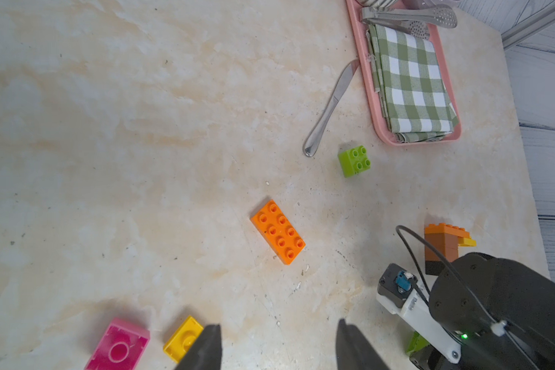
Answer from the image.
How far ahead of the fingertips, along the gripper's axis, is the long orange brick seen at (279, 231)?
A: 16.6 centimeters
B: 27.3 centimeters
A
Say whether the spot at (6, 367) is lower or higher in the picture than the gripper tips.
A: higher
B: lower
B
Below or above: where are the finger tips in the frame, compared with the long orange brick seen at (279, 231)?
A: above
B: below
B
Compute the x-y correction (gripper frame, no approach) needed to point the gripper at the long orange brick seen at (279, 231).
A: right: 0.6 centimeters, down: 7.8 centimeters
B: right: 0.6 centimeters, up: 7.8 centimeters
A
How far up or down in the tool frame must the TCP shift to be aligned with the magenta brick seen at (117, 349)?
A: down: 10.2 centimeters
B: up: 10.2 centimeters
A
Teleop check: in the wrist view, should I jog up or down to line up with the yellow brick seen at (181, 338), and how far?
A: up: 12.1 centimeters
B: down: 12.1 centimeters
B
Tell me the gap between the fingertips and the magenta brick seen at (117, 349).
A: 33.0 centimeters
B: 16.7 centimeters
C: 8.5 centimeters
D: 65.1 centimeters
B
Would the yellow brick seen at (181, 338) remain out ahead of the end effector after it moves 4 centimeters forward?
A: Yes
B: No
A
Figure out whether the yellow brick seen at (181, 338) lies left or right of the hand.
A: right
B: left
B
